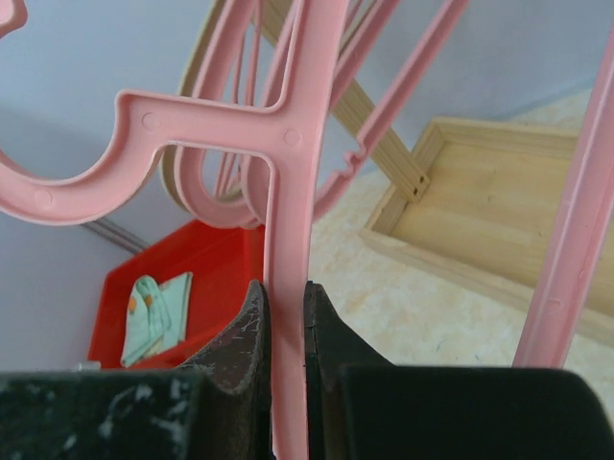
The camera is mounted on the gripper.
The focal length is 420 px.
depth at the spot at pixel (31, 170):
33.3 inches
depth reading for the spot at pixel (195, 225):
34.8 inches
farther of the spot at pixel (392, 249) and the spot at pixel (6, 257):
the spot at pixel (6, 257)
